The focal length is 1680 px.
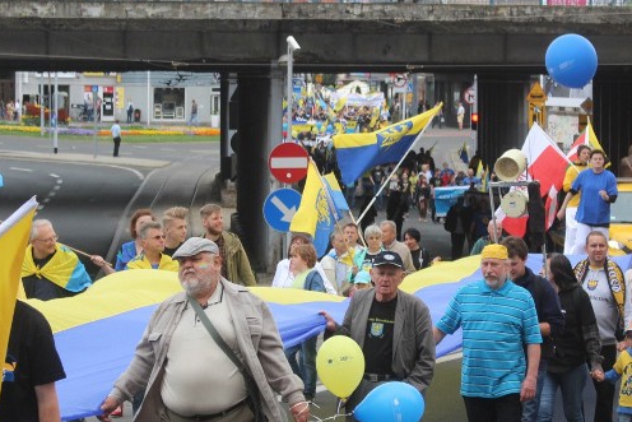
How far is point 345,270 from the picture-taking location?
16007 millimetres

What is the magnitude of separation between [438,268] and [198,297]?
786cm

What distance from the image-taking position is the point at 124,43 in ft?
113

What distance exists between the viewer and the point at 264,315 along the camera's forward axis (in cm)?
860

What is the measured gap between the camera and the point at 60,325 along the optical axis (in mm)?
11336

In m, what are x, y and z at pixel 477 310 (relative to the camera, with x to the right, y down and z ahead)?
(1.02, 0.63, 10.62)

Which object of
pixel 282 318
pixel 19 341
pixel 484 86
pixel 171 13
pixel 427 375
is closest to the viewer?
pixel 19 341

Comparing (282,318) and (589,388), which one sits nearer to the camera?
(282,318)

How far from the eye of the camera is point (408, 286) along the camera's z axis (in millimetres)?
15167

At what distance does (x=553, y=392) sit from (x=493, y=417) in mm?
1436

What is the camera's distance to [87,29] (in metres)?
33.9

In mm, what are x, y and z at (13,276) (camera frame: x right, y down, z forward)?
(-1301, 280, 7264)

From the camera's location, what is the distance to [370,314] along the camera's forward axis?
404 inches

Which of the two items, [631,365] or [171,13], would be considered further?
[171,13]

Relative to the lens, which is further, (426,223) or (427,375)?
(426,223)

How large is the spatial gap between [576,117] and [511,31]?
110 feet

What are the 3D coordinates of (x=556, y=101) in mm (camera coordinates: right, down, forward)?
(8724, -3980, 61066)

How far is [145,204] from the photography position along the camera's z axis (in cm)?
5305

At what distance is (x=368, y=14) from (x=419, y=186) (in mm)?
16997

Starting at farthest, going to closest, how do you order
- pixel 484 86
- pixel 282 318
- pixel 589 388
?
pixel 484 86, pixel 589 388, pixel 282 318

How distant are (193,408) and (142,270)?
459 cm

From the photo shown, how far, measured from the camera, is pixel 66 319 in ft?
37.7

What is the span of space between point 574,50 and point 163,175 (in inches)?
1916
